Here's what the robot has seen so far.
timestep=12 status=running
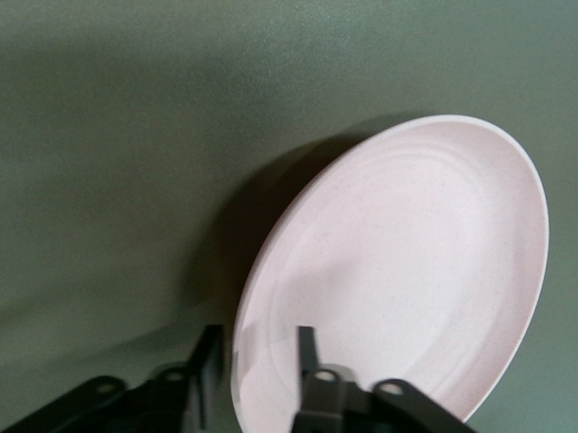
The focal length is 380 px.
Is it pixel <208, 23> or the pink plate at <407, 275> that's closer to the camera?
Pixel <208, 23>
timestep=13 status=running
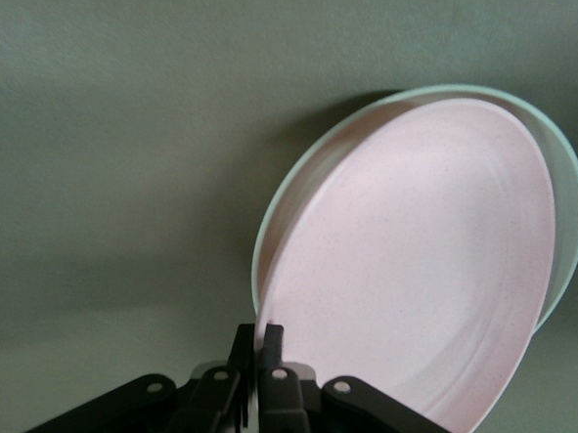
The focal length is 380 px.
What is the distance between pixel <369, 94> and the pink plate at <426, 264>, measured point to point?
Approximately 9.3 cm
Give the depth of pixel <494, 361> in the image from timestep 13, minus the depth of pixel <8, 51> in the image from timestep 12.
9.9 cm
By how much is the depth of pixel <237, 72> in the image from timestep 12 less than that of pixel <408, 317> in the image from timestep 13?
5.1 cm
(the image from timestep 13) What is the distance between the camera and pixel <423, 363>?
Approximately 21.0 cm
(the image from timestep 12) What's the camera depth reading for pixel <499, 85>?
Approximately 22.4 cm
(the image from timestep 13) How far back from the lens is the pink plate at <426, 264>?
Approximately 19.3 cm
